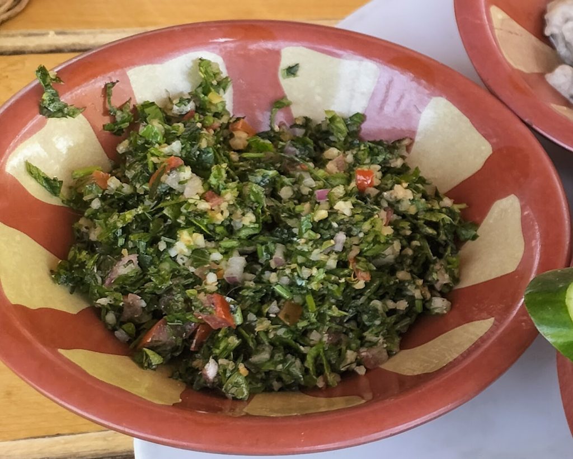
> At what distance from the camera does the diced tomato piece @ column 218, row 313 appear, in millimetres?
266 millimetres
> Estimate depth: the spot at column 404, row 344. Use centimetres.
27.5 centimetres
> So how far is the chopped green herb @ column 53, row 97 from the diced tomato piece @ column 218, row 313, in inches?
3.4 inches
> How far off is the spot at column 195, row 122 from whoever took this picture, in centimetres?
29.5 centimetres
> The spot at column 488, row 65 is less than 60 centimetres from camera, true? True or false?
true
